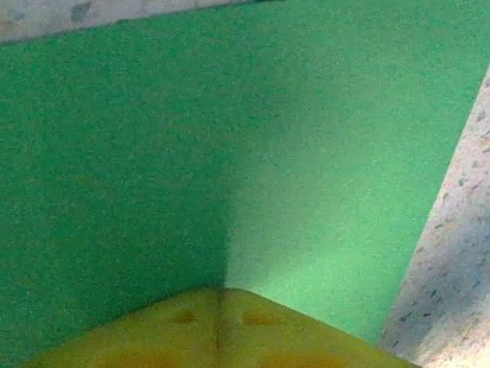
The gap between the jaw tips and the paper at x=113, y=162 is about 4.3 centimetres.
